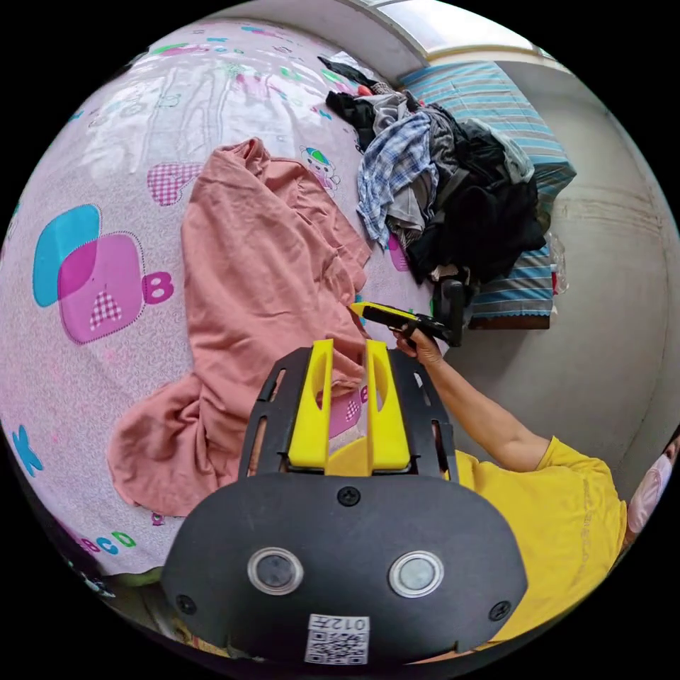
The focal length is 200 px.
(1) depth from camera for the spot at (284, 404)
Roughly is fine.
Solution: 8 cm
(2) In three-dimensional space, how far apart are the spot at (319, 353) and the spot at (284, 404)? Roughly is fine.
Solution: 4 cm
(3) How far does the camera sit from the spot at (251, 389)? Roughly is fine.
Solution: 28 cm
